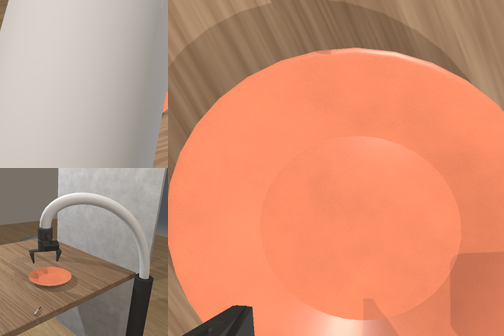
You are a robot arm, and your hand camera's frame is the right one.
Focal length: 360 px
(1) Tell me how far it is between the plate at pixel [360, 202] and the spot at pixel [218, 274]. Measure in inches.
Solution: Around 3.5 inches, point to point.
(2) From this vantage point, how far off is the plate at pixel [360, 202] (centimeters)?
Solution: It's roughly 19.7 centimeters from the lens.
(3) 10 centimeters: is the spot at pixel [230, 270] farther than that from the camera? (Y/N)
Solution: Y
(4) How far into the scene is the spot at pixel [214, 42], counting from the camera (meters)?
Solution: Roughly 0.189 meters.
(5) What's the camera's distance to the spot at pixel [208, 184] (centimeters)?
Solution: Around 19.4 centimeters.
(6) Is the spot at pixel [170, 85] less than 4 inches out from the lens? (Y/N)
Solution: N
